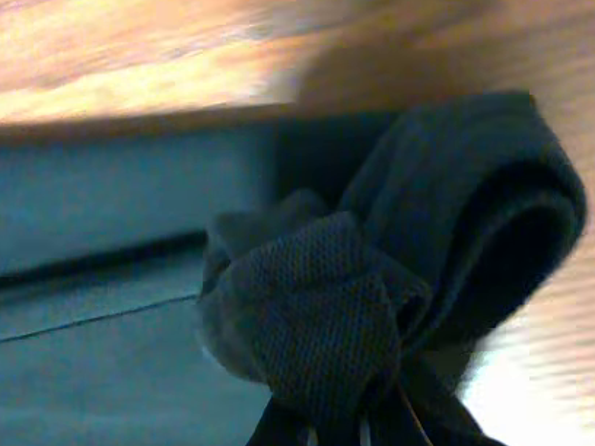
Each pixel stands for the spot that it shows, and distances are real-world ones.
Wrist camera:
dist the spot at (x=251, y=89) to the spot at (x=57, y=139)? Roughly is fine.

I get 7 centimetres.

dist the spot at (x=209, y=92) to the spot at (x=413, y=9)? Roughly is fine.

I get 7 centimetres.

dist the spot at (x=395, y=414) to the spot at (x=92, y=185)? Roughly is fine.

I get 14 centimetres.

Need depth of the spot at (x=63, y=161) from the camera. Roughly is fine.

It's about 17 centimetres away.

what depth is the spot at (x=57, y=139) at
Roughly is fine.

17 centimetres or so.

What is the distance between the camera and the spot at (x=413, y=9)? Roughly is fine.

The spot at (x=413, y=9) sits about 14 centimetres away.

